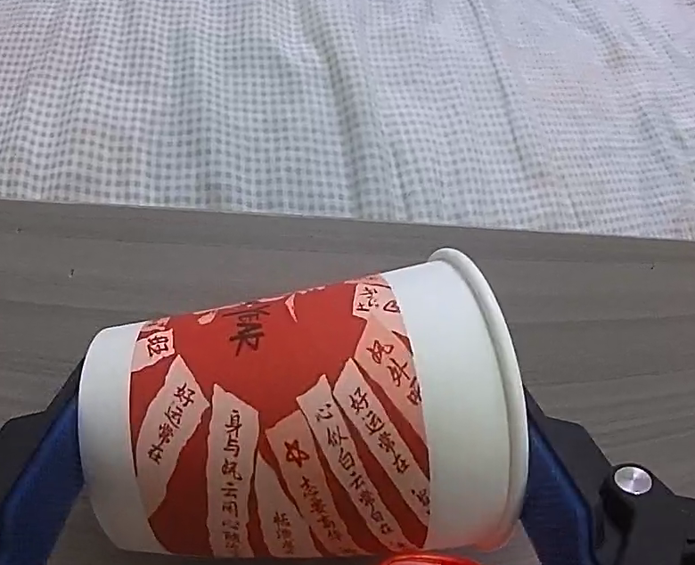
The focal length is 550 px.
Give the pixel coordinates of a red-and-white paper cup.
(276,383)

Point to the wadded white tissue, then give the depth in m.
No wadded white tissue in view, so I can't say.

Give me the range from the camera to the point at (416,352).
0.095 meters.

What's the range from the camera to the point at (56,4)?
0.319 meters.

